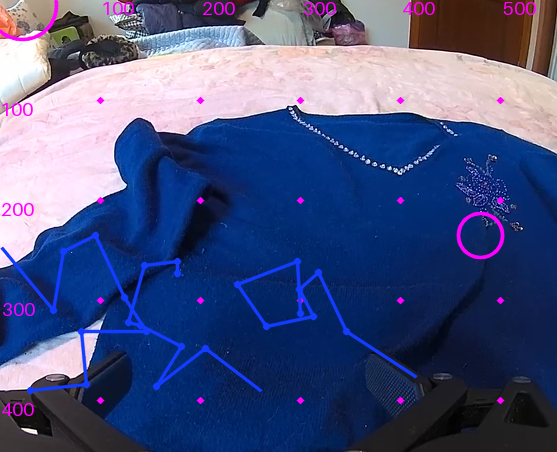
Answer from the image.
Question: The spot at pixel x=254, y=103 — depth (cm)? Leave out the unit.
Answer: 46.9

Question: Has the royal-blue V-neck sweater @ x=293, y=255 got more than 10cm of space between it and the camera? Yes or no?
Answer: Yes

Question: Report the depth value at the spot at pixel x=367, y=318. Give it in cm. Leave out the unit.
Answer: 19.4

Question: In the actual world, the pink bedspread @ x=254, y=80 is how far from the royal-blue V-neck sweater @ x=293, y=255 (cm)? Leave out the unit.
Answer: 39.7

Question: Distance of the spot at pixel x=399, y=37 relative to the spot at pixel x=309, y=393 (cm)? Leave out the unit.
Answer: 257.5

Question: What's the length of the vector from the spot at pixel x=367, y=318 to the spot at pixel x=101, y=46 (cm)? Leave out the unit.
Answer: 91.1

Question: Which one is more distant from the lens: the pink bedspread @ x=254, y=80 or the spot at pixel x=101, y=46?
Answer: spot at pixel x=101, y=46

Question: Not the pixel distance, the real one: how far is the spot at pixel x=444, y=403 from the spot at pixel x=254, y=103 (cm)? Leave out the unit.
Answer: 45.0

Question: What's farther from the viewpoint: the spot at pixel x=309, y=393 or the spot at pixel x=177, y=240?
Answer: spot at pixel x=177, y=240

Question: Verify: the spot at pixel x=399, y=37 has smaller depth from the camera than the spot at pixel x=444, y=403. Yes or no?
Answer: No

